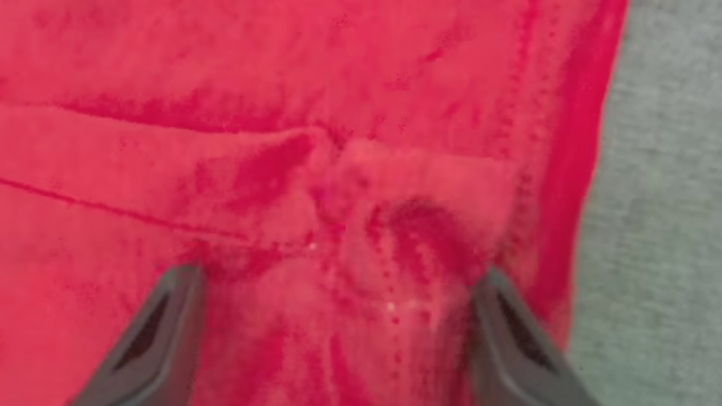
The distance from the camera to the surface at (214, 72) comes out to 12cm.
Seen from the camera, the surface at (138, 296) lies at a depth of 11cm.
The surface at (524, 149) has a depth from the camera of 11cm.
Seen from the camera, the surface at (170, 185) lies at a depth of 11cm.
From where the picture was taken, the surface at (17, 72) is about 12cm away.
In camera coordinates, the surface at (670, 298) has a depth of 11cm.
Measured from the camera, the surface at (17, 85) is 12cm away.
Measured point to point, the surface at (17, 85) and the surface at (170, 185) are 4cm apart.
